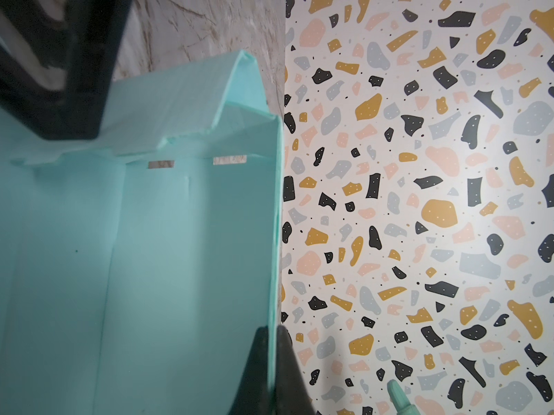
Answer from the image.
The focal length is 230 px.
Of the point at <499, 297> and the point at <39, 228>, the one in front from the camera's view is the point at <39, 228>.
From the camera, the point at <363, 94> is more distant than the point at <144, 30> by 35 centimetres.
The point at <63, 309> appears at a camera distance of 11 centimetres.
